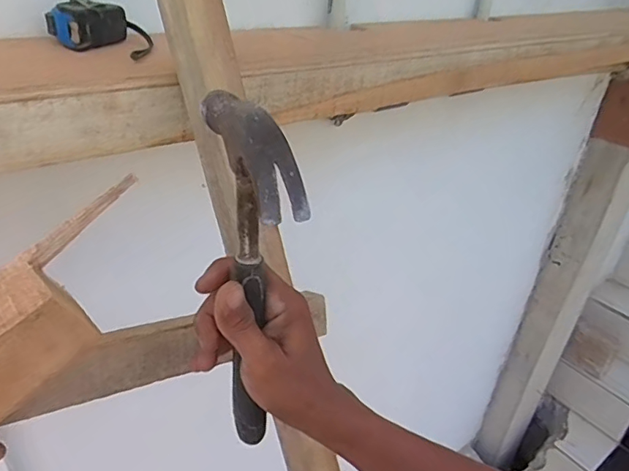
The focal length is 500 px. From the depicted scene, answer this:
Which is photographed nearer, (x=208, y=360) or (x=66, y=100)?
(x=208, y=360)

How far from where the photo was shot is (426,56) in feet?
2.21

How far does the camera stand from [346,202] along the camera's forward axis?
2361 mm

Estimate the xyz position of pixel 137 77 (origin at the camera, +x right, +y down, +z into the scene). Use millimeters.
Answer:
(-160, -142, 448)

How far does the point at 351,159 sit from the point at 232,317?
194.5 centimetres

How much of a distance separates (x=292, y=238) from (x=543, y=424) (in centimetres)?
152.4

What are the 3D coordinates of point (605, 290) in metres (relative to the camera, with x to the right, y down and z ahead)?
(1.493, 0.283, 2.541)

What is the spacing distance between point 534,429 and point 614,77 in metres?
1.72

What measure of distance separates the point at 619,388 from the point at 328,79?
230.5 centimetres

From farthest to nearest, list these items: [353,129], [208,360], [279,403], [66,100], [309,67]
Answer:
[353,129], [309,67], [66,100], [208,360], [279,403]

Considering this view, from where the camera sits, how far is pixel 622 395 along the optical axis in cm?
223.1

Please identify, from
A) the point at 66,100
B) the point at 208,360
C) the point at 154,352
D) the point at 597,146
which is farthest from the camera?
the point at 597,146

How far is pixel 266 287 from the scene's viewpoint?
0.32 m

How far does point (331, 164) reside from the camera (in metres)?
2.24

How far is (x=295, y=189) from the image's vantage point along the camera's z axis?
245mm

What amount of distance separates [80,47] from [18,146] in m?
0.14

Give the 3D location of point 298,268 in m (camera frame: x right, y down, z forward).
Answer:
(-0.081, 0.169, 2.569)

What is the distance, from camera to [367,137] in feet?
6.81

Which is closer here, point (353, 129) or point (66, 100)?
point (66, 100)

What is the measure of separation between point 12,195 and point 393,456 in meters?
0.55

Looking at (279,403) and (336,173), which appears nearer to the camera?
(279,403)

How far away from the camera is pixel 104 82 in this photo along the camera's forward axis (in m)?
0.44

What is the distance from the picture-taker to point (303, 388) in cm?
31.5
